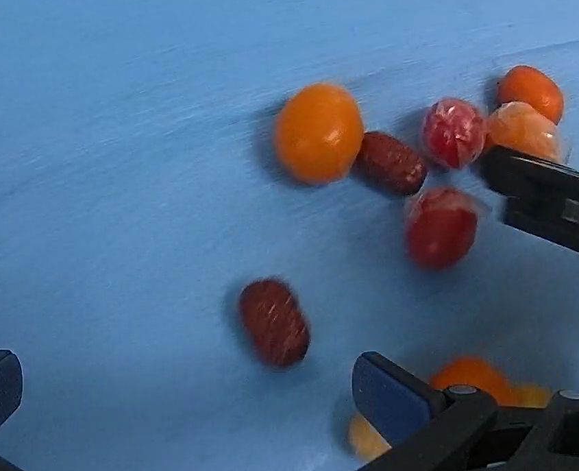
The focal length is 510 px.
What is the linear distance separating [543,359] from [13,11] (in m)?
0.309

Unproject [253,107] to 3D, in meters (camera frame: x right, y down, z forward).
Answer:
(-0.015, -0.056, 0.220)

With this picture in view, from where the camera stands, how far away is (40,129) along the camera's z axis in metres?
0.199

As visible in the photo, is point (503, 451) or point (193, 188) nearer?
point (503, 451)

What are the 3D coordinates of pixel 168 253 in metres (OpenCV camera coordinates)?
(-0.046, 0.007, 0.191)

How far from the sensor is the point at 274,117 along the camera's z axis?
22.0 cm

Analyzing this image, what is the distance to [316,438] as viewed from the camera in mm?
175

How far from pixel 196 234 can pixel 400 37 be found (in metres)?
0.154

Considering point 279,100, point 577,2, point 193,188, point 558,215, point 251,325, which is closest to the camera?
point 558,215

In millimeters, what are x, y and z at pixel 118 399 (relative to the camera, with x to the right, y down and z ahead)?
(-59, 59, 168)

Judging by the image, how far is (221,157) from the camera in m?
0.209

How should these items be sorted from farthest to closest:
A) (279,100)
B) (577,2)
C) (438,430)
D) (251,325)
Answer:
(577,2) → (279,100) → (251,325) → (438,430)

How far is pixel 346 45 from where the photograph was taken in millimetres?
244

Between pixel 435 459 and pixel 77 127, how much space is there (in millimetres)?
191

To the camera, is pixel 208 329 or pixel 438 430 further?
pixel 208 329

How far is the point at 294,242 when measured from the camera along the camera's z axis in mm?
201

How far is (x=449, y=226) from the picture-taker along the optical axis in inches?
7.61

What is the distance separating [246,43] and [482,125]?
11.8 centimetres

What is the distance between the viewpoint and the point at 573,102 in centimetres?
26.3

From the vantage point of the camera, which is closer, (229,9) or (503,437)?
(503,437)

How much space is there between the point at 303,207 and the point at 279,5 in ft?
0.378

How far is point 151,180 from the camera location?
0.200 metres

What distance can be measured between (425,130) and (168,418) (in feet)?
0.530
